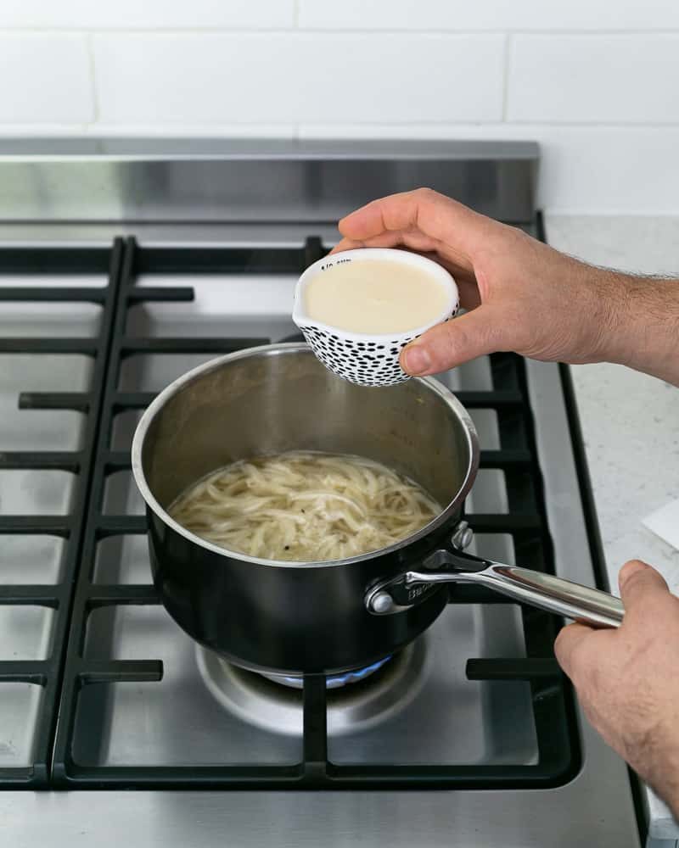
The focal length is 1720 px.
What length does the gas burner near (340,696) have? A rough figure will do.
~5 inches

Looking at the picture, what's the actual width of the stainless steel saucepan? A rough figure will do.
~7 inches

Find the distance between the gas burner near (340,696) and the stainless steel saucepan near (336,588). A rough figure will do.
~5 inches

Give me the depth of the saucepan handle near (500,582). A rough figure will do.
~36 inches

